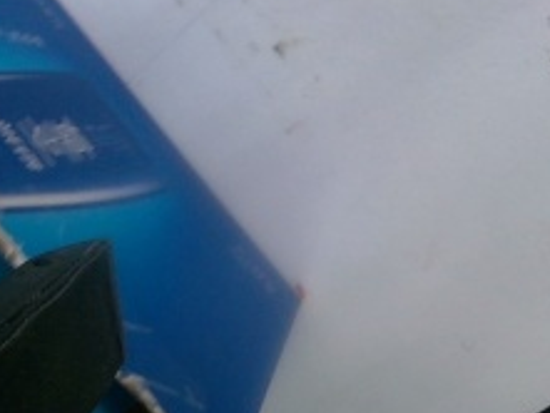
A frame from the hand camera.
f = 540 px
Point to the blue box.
(113, 157)
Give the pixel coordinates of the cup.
I can't tell, because I don't see any cup.
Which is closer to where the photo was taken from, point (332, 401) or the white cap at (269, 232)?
I'd need a view that shows the white cap, and this one doesn't.
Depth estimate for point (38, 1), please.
277 mm, roughly.
